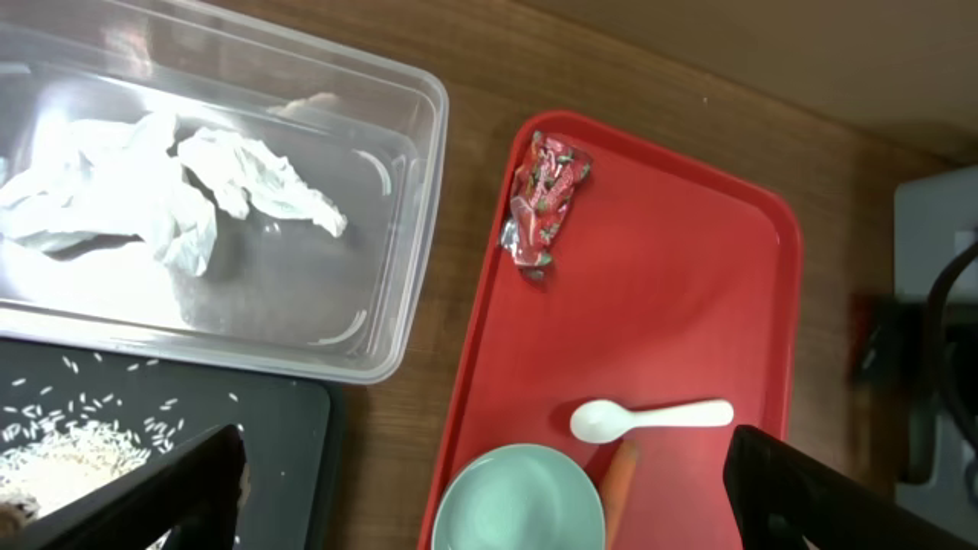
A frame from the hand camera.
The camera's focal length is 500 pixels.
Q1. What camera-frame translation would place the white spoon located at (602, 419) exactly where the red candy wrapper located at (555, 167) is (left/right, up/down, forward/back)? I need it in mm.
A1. 34 mm left, 200 mm up, 19 mm forward

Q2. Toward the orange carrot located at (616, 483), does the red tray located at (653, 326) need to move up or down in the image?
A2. down

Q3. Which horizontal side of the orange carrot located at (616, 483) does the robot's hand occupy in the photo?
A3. left

